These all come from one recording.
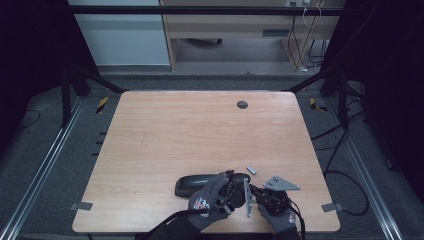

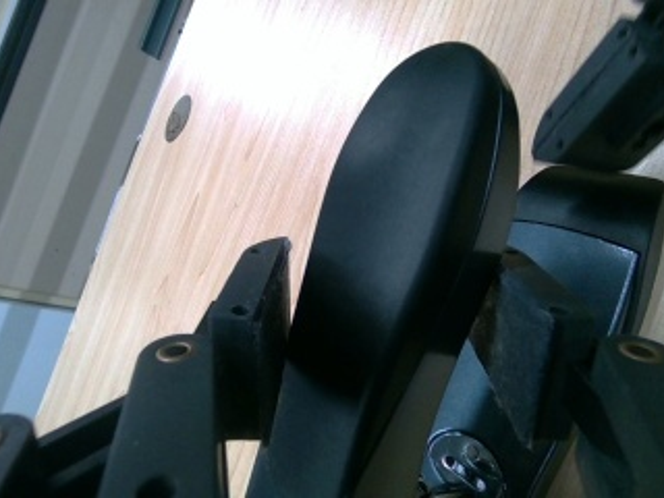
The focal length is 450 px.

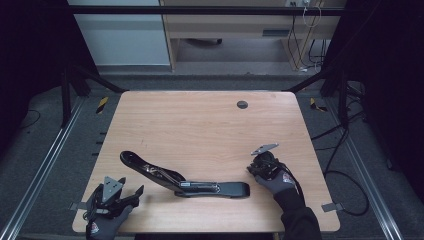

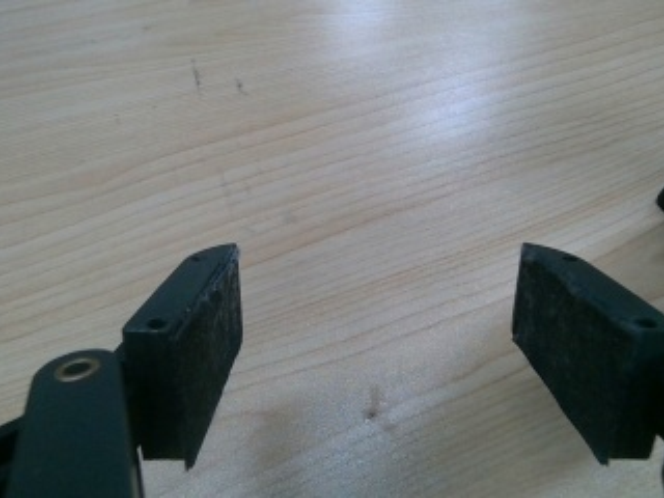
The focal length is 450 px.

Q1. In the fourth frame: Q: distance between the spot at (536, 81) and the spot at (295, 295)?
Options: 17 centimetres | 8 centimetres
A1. 17 centimetres

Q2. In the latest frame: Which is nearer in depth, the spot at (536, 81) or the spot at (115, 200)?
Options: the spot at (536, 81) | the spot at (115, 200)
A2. the spot at (115, 200)

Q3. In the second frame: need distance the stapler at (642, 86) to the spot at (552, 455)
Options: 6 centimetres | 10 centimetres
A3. 10 centimetres

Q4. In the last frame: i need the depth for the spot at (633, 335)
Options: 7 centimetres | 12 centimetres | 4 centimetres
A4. 7 centimetres

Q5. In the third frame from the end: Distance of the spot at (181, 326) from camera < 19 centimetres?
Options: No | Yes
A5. No

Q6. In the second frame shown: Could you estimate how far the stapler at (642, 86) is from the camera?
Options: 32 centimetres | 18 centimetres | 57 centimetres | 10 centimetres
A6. 10 centimetres

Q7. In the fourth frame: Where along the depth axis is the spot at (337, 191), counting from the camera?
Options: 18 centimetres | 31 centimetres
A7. 18 centimetres

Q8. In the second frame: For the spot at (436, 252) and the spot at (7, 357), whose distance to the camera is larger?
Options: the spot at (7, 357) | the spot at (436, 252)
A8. the spot at (7, 357)

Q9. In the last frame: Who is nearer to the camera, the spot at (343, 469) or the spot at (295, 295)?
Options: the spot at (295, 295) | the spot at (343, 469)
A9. the spot at (343, 469)

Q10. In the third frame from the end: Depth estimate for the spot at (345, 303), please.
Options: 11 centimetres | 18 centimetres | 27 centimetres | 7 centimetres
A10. 7 centimetres

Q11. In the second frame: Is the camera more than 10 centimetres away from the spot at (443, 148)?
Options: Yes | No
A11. No

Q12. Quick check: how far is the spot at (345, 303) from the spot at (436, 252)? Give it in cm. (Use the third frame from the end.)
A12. 2 centimetres

